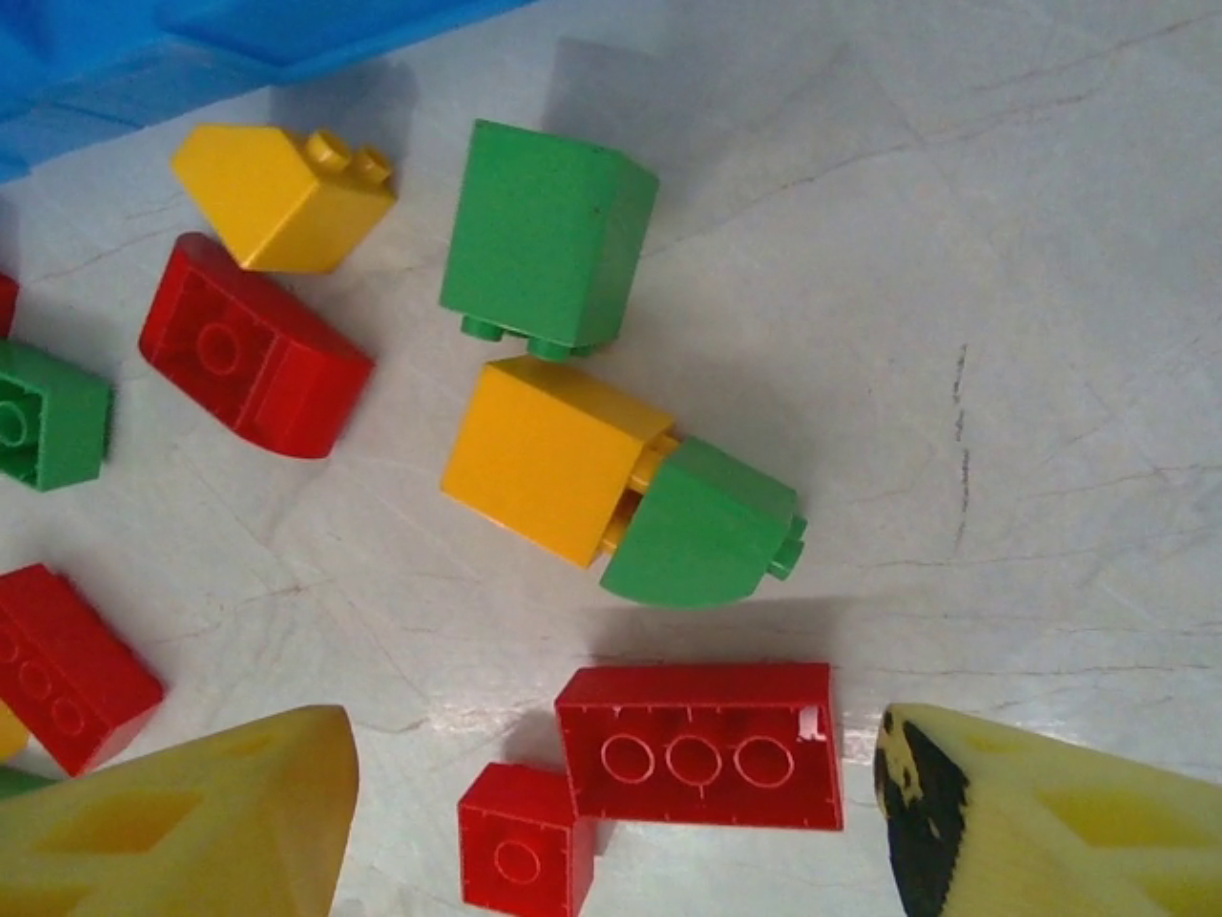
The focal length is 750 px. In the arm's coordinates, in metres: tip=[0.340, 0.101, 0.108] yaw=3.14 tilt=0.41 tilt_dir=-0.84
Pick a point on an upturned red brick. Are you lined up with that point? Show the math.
Upturned red brick: at (697, 747)
Going straight down, the gripper lands at: (700, 582)
Error right in the image ~ -0.003 m
Error up in the image ~ -0.046 m
Image right, in the arm's axes = (cos(yaw), sin(yaw)) = (cos(3.14), sin(3.14)) = (-1.000, 0.002)
Image up, in the arm's axes = (-sin(yaw), cos(yaw)) = (-0.002, -1.000)
Move = error right * image right + error up * image up = -0.003 * (-1.000, 0.002) + (-0.046) * (-0.002, -1.000) = (0.003, 0.046) m
New position = tip + move = (0.340, 0.101) + (0.003, 0.046) = (0.343, 0.147) m
Distance to move = sqrt(0.003**2 + 0.046**2) = 0.046 m
Lined up (within 0.02 m)? 0.046 >= 0.02, so no
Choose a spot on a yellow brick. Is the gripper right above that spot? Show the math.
Yellow brick: at (556, 461)
Going straight down, the gripper lands at: (700, 582)
Error right in the image ~ -0.030 m
Error up in the image ~ 0.024 m
Image right, in the arm's axes = (cos(yaw), sin(yaw)) = (cos(3.14), sin(3.14)) = (-1.000, 0.002)
Image up, in the arm's axes = (-sin(yaw), cos(yaw)) = (-0.002, -1.000)
Move = error right * image right + error up * image up = -0.030 * (-1.000, 0.002) + 0.024 * (-0.002, -1.000) = (0.030, -0.024) m
New position = tip + move = (0.340, 0.101) + (0.030, -0.024) = (0.370, 0.077) m
Distance to move = sqrt(0.030**2 + (-0.024)**2) = 0.038 m
Lined up (within 0.02 m)? 0.038 >= 0.02, so no
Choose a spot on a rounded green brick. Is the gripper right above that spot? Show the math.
Rounded green brick: at (697, 526)
Going straight down, the gripper lands at: (700, 582)
Error right in the image ~ -0.001 m
Error up in the image ~ 0.012 m
Image right, in the arm's axes = (cos(yaw), sin(yaw)) = (cos(3.14), sin(3.14)) = (-1.000, 0.002)
Image up, in the arm's axes = (-sin(yaw), cos(yaw)) = (-0.002, -1.000)
Move = error right * image right + error up * image up = -0.001 * (-1.000, 0.002) + 0.012 * (-0.002, -1.000) = (0.001, -0.012) m
New position = tip + move = (0.340, 0.101) + (0.001, -0.012) = (0.341, 0.089) m
Distance to move = sqrt(0.001**2 + (-0.012)**2) = 0.012 m
Lined up (within 0.02 m)? 0.012 < 0.02, so yes
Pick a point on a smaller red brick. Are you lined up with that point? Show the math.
Smaller red brick: at (520, 841)
Going straight down, the gripper lands at: (700, 582)
Error right in the image ~ -0.049 m
Error up in the image ~ -0.077 m
Image right, in the arm's axes = (cos(yaw), sin(yaw)) = (cos(3.14), sin(3.14)) = (-1.000, 0.002)
Image up, in the arm's axes = (-sin(yaw), cos(yaw)) = (-0.002, -1.000)
Move = error right * image right + error up * image up = -0.049 * (-1.000, 0.002) + (-0.077) * (-0.002, -1.000) = (0.049, 0.077) m
New position = tip + move = (0.340, 0.101) + (0.049, 0.077) = (0.389, 0.178) m
Distance to move = sqrt(0.049**2 + 0.077**2) = 0.091 m
Lined up (within 0.02 m)? 0.091 >= 0.02, so no
